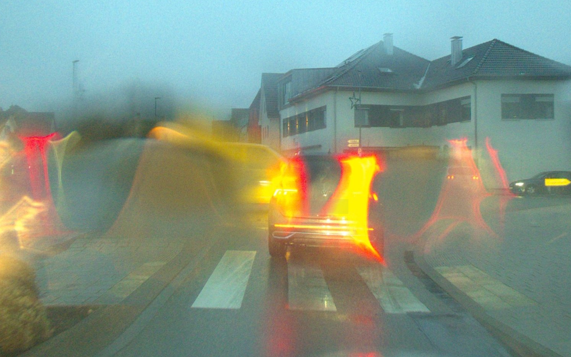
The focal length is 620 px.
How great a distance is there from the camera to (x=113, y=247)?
1056 cm

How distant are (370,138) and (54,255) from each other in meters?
40.0

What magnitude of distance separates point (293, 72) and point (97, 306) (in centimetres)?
5180

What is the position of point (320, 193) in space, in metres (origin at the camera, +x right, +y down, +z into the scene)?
(0.51, 0.22, 8.92)

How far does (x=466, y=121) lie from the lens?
43.3 meters

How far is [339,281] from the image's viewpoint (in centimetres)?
820

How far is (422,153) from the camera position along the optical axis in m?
49.6

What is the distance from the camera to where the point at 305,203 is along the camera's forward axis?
896 centimetres

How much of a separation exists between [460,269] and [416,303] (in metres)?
2.06

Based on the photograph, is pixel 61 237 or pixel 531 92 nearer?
pixel 61 237

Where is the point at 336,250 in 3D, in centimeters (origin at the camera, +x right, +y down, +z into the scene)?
(73, 97, 881)

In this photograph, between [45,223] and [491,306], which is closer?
[491,306]

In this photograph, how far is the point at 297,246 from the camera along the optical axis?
8.91 metres

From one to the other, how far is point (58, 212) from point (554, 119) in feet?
116

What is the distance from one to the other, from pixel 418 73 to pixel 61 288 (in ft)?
157

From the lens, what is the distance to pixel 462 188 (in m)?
26.9

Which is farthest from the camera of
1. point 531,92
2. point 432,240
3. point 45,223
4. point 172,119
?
point 531,92

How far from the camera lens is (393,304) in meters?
6.83

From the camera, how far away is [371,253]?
8728 mm

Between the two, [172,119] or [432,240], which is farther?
[172,119]

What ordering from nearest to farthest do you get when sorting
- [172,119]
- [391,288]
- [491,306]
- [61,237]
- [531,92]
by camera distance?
[491,306], [391,288], [61,237], [172,119], [531,92]

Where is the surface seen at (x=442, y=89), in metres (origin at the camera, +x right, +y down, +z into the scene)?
(11.95, -6.48, 46.25)

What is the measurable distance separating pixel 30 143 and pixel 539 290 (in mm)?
72666
